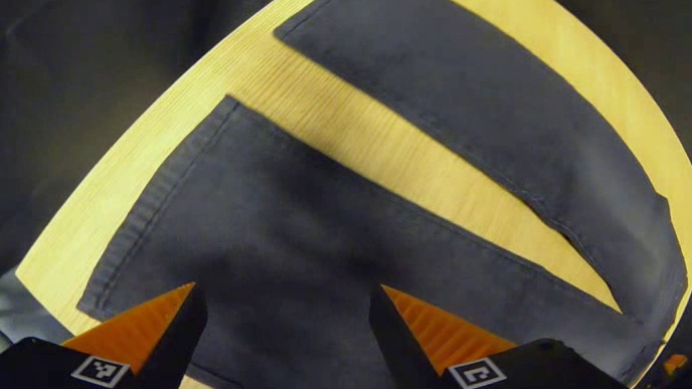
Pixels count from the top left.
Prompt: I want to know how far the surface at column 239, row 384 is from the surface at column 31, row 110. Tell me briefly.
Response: Approximately 61.3cm.

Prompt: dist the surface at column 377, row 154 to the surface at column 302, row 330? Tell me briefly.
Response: Just about 13.4cm.

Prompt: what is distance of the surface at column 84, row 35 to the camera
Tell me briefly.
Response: 35.1cm.

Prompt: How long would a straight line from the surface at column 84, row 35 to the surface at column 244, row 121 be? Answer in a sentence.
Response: That's roughly 47.9cm.

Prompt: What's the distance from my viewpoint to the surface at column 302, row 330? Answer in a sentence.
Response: Its depth is about 17.0cm.

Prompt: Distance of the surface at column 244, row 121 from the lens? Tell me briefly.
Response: Roughly 19.4cm from the viewpoint.

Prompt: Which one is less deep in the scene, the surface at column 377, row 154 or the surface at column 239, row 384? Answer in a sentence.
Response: The nearer one is the surface at column 239, row 384.

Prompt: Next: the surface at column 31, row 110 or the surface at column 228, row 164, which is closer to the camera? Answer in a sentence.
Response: I'd say the surface at column 228, row 164.

